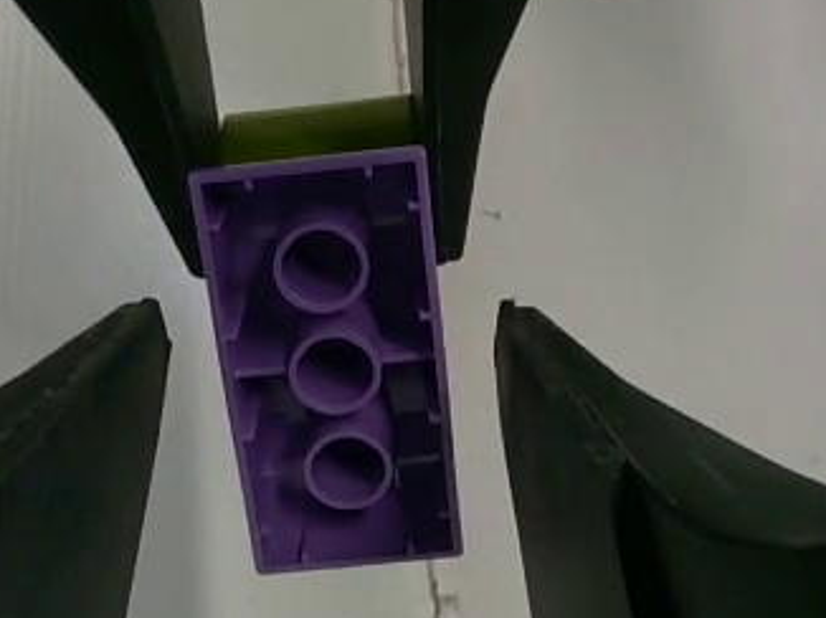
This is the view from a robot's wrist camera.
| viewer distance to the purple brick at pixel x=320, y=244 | 14.4 centimetres. |
